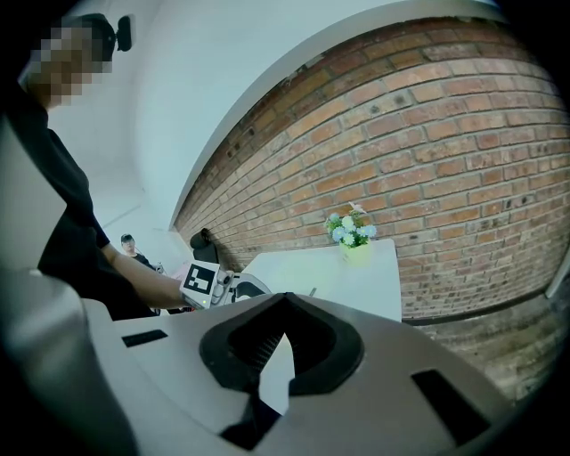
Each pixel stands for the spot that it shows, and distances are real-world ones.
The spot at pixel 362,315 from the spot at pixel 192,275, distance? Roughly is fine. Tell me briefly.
Estimated: 27 centimetres.
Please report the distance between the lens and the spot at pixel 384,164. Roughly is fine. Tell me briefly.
Close to 36 centimetres.
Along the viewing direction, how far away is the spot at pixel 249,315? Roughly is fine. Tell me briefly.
I'd say 6 centimetres.
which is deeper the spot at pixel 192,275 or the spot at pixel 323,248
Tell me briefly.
That's the spot at pixel 323,248.
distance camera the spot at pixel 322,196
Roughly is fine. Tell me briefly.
About 53 centimetres.
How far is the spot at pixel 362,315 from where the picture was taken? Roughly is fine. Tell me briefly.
Estimated at 6 centimetres.
